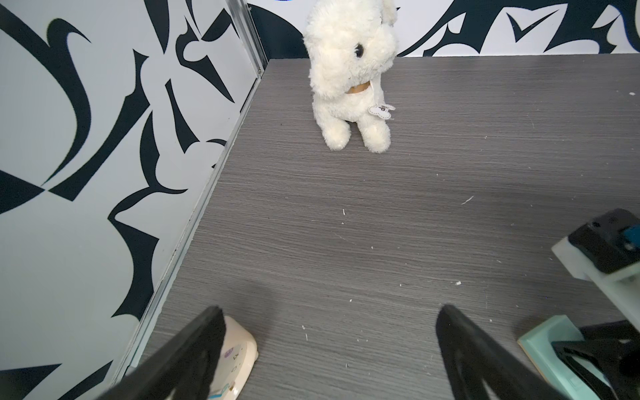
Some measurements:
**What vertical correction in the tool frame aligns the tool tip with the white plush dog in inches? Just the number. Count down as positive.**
-4.7

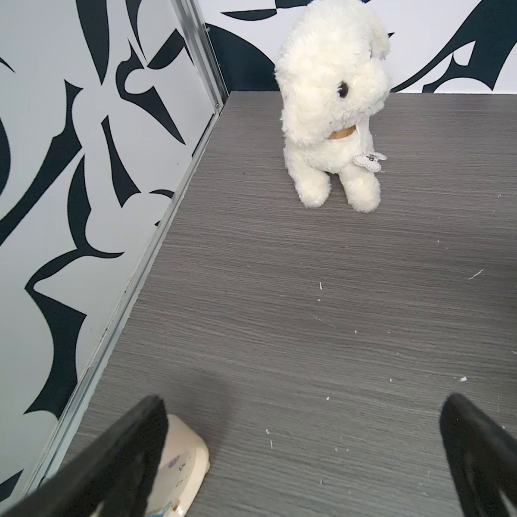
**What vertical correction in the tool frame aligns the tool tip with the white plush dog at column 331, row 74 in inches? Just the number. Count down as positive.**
-4.0

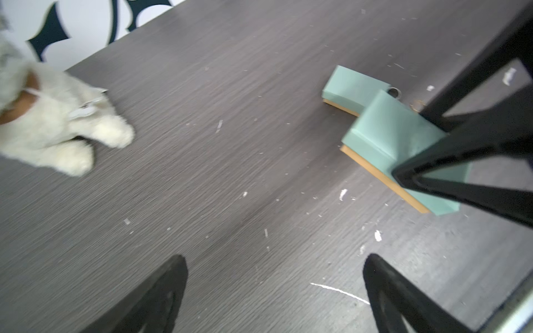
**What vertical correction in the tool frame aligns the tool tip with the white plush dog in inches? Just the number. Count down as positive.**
-1.2

